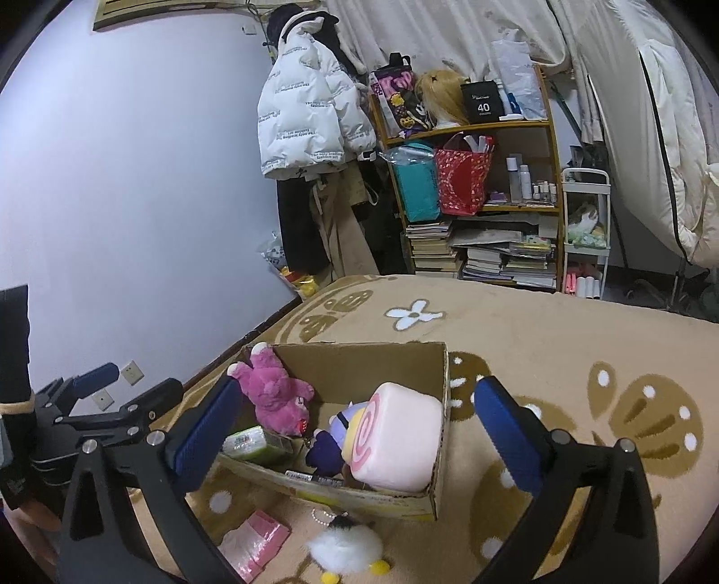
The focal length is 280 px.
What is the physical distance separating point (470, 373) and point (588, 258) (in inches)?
42.22

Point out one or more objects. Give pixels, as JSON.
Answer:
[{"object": "crinkled pink plastic packet", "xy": [253, 543]}]

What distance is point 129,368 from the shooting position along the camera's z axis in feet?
2.815

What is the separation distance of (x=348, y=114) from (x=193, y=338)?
45.41 inches

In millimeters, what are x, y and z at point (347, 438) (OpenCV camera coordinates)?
(-10, 124, 224)

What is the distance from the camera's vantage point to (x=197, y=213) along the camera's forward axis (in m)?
1.034

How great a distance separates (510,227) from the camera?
1.011 m

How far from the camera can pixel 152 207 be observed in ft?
2.859

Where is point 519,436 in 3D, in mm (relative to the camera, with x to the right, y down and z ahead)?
(51, 44, 70)

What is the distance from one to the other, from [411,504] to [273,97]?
113.8 cm

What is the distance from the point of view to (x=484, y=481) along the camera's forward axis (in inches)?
8.26

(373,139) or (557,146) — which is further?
(373,139)

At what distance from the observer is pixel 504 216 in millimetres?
973

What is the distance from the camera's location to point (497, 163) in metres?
0.958

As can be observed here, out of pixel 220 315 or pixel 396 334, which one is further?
pixel 220 315

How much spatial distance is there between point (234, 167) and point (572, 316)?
137.5 centimetres

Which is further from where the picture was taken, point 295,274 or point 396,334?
point 295,274

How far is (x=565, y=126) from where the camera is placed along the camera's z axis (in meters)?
0.760
